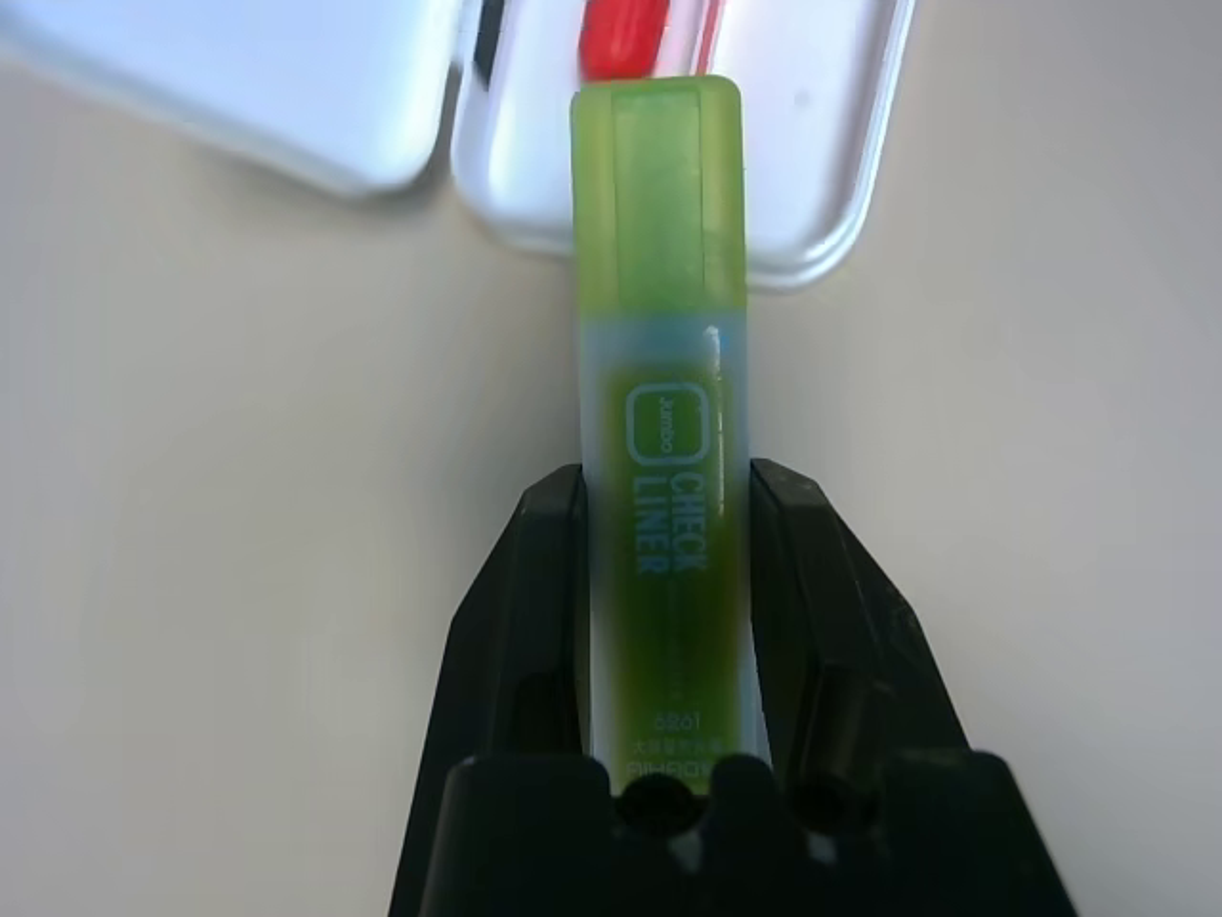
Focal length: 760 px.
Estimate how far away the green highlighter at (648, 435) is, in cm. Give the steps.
Real size ≈ 2.3 cm
Endpoints: (582, 438), (745, 433)
Size in the image = sqrt((745 - 582)^2 + (438 - 433)^2) = 163 px
Depth = focal length * real size / size in the image = 760 * 2.3 / 163 = 10.7 cm
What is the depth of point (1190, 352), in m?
0.143
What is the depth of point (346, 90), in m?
0.145
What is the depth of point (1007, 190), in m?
0.149
